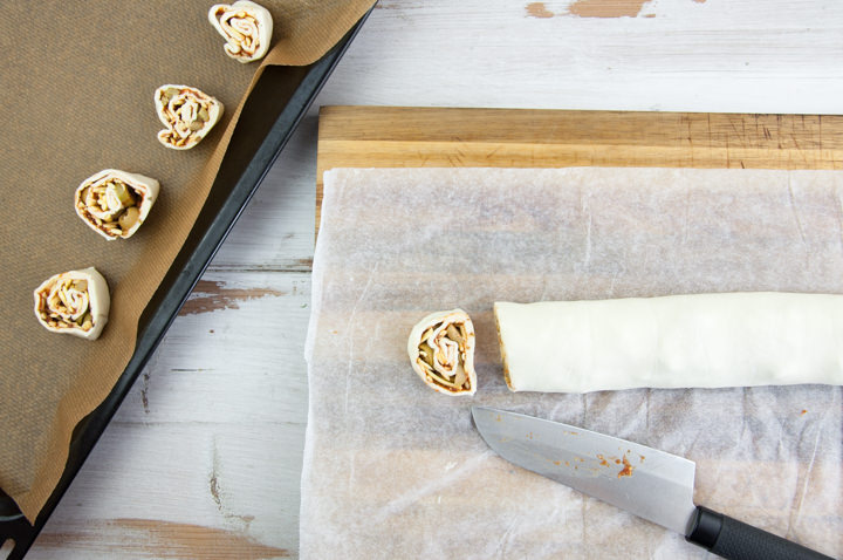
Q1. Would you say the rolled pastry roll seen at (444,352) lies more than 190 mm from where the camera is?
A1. Yep.

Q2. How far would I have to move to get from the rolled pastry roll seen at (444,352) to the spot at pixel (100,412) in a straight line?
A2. Around 229 mm.

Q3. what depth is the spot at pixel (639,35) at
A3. Around 521 mm.

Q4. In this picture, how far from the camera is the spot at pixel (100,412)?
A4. Around 474 mm.

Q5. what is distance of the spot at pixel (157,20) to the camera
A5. Around 501 mm.

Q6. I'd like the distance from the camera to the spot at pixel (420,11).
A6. Around 527 mm.

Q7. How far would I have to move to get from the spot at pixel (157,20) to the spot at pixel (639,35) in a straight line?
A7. Around 339 mm.

